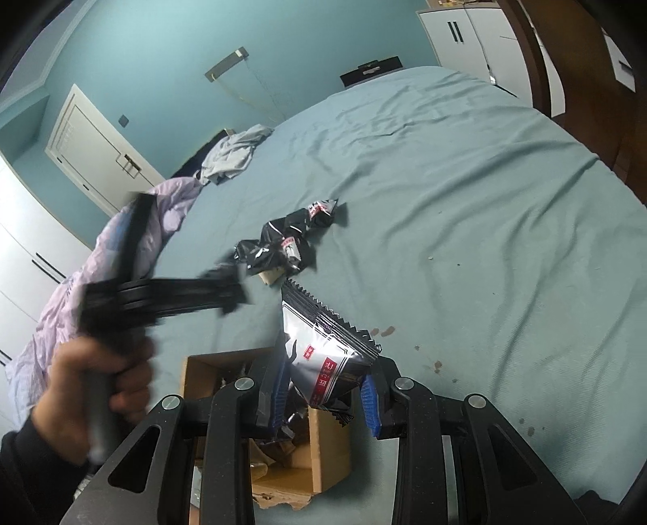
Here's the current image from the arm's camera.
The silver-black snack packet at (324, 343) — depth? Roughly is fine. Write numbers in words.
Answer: nine centimetres
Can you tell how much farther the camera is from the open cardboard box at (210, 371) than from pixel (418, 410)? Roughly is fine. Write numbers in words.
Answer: twenty-one centimetres
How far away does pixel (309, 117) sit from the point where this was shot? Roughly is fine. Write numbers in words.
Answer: seventy-three centimetres
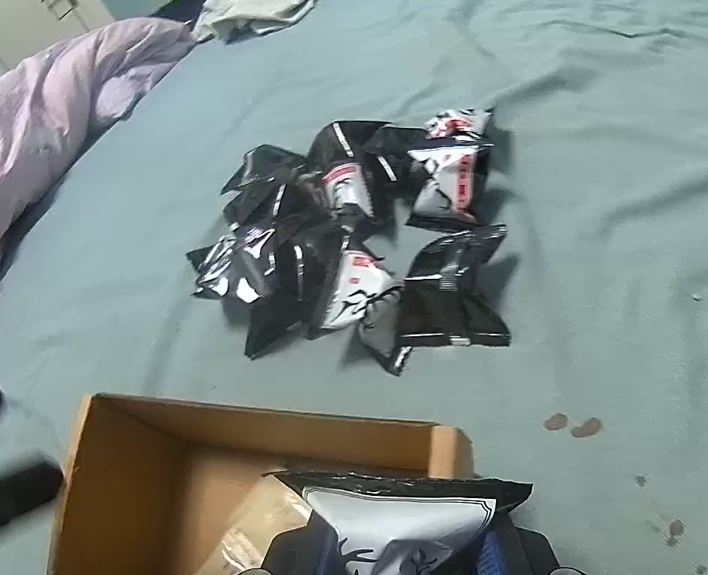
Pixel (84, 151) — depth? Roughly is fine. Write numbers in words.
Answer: sixty-six centimetres
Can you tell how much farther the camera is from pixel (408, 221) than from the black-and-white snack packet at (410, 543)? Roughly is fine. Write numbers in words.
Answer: twenty centimetres
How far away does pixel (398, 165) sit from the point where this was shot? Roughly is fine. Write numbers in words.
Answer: twenty-seven centimetres
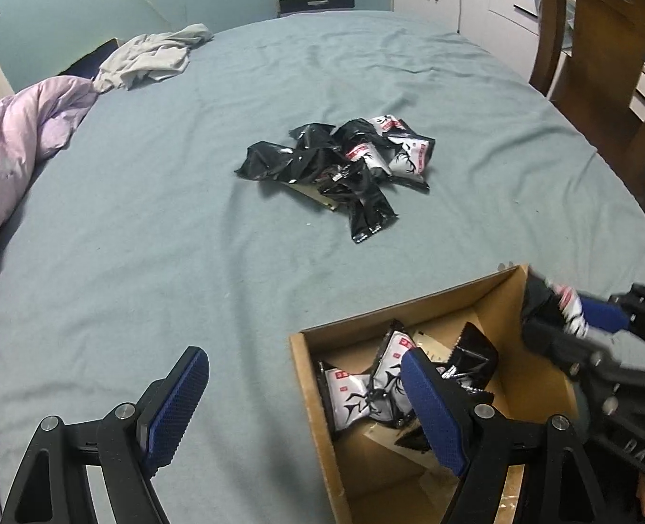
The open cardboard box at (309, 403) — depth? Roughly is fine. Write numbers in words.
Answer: thirteen centimetres
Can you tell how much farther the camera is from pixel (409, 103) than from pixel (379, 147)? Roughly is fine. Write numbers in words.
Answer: nine centimetres
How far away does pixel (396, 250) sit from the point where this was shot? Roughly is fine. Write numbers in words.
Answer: twenty-six centimetres
